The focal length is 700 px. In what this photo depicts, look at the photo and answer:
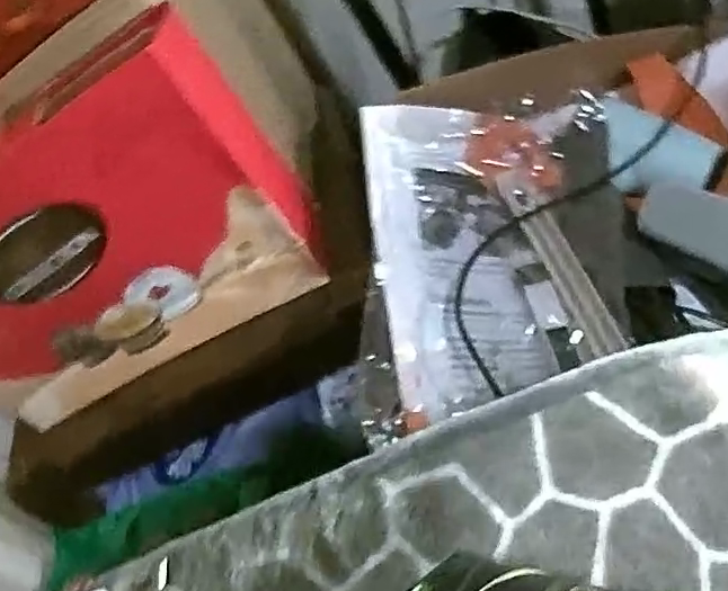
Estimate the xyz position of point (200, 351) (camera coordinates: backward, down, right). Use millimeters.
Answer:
(-572, 42, -138)

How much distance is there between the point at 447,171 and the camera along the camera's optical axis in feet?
1.654

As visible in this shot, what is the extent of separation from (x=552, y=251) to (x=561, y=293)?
3.4 cm

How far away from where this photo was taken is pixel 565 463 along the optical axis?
0.178 metres

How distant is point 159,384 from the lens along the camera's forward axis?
1.890 feet

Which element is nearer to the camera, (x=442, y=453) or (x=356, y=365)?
(x=442, y=453)

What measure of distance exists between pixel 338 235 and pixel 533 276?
7.38 inches

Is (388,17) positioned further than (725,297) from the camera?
Yes

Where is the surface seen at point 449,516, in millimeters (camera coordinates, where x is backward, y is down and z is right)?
(-184, 61, 23)

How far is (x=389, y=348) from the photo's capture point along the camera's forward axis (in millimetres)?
406

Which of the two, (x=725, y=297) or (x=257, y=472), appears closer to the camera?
(x=725, y=297)

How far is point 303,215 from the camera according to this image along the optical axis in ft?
1.789

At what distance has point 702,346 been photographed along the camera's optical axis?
0.613ft

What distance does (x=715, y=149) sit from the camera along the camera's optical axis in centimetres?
42.3

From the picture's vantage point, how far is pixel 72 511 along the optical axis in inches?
25.78

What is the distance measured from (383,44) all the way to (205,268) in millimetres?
321

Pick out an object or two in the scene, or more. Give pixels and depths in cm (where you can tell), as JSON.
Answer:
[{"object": "clear packet", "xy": [485, 251]}, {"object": "grey honeycomb-pattern blanket", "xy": [653, 476], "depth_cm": 16.5}]

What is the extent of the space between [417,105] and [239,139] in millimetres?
146
